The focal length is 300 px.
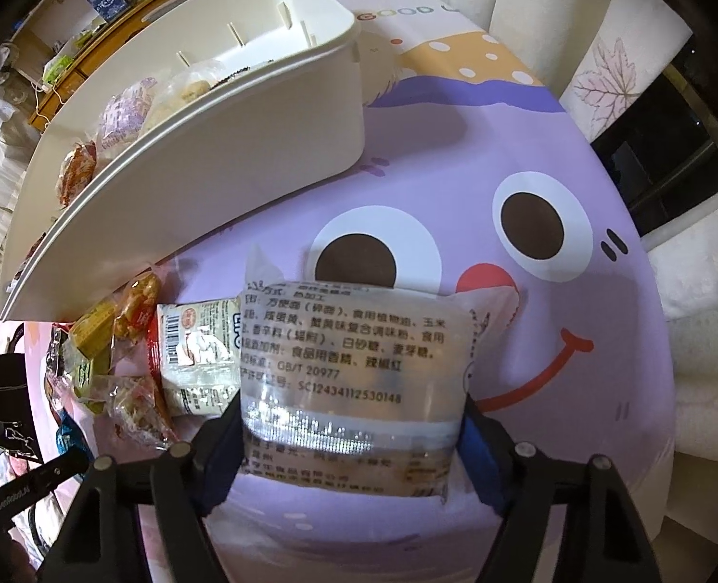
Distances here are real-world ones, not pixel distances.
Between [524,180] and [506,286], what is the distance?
68 millimetres

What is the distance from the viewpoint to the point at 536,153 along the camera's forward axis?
14.8cm

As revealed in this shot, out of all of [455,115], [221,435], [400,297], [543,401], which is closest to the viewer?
[221,435]

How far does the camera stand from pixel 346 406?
0.275 feet

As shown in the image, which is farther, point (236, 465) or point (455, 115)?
point (455, 115)

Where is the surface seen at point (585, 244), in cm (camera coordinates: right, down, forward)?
(13.2, -3.0, 13.3)

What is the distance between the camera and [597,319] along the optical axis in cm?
12.4

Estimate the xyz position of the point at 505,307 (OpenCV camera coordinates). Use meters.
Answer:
(0.072, 0.007, 0.132)

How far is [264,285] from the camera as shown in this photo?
0.324ft

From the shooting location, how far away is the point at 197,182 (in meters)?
0.11

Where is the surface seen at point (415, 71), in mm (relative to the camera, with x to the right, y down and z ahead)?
(43, -166, 173)

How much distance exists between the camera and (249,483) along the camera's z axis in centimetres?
13.2

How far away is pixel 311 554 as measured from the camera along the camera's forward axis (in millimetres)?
118

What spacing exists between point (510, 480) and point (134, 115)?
34.2cm

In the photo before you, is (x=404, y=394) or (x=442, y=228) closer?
(x=404, y=394)

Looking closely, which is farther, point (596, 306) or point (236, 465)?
point (596, 306)

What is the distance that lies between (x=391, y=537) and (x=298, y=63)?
0.699 ft

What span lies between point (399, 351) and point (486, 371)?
0.222 feet

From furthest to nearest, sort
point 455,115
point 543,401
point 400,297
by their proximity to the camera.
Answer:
point 455,115 → point 543,401 → point 400,297

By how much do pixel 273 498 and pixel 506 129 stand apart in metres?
0.26

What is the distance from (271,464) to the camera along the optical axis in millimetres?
84

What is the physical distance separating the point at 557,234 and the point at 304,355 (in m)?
0.15

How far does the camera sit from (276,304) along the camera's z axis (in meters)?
0.09
